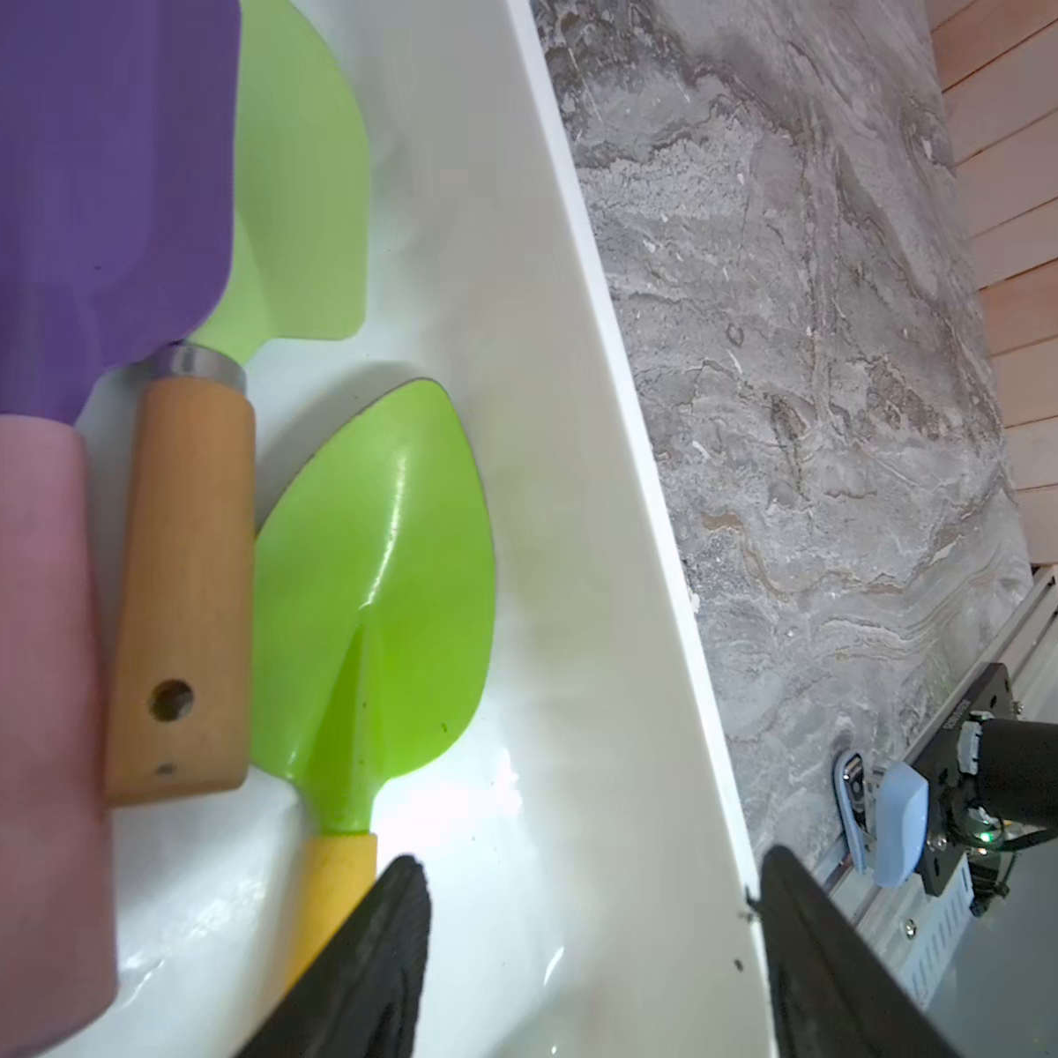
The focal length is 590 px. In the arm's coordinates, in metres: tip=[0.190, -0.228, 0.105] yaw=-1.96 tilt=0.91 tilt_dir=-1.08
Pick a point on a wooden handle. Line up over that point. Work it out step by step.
Wooden handle: at (186, 597)
Where the gripper would land: (389, 787)
Offset right in the image ~ -0.053 m
Offset up in the image ~ 0.043 m
Image right, in the arm's axes = (cos(yaw), sin(yaw)) = (cos(-1.96), sin(-1.96)) = (-0.379, -0.925)
Image up, in the arm's axes = (-sin(yaw), cos(yaw)) = (0.925, -0.379)
Move = offset right * image right + offset up * image up = -0.053 * (-0.379, -0.925) + 0.043 * (0.925, -0.379) = (0.060, 0.033) m
New position = tip + move = (0.190, -0.228) + (0.060, 0.033) = (0.250, -0.195) m
Distance to move = sqrt(0.060**2 + 0.033**2) = 0.068 m
Lined up before the move (within 0.02 m)? 0.068 >= 0.02, so no
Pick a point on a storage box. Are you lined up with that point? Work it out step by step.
Storage box: at (632, 460)
Where the gripper would land: (389, 787)
Offset right in the image ~ 0.026 m
Offset up in the image ~ 0.074 m
Image right, in the arm's axes = (cos(yaw), sin(yaw)) = (cos(-1.96), sin(-1.96)) = (-0.379, -0.925)
Image up, in the arm's axes = (-sin(yaw), cos(yaw)) = (0.925, -0.379)
Move = offset right * image right + offset up * image up = 0.026 * (-0.379, -0.925) + 0.074 * (0.925, -0.379) = (0.059, -0.052) m
New position = tip + move = (0.190, -0.228) + (0.059, -0.052) = (0.249, -0.280) m
Distance to move = sqrt(0.059**2 + (-0.052)**2) = 0.079 m
Lined up (within 0.02 m)? 0.079 >= 0.02, so no
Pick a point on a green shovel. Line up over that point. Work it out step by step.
Green shovel: at (385, 584)
Where the gripper would land: (389, 787)
Offset right in the image ~ -0.008 m
Offset up in the image ~ 0.051 m
Image right, in the arm's axes = (cos(yaw), sin(yaw)) = (cos(-1.96), sin(-1.96)) = (-0.379, -0.925)
Image up, in the arm's axes = (-sin(yaw), cos(yaw)) = (0.925, -0.379)
Move = offset right * image right + offset up * image up = -0.008 * (-0.379, -0.925) + 0.051 * (0.925, -0.379) = (0.050, -0.012) m
New position = tip + move = (0.190, -0.228) + (0.050, -0.012) = (0.240, -0.240) m
Distance to move = sqrt(0.050**2 + (-0.012)**2) = 0.051 m
Lined up before the move (within 0.02 m)? 0.051 >= 0.02, so no
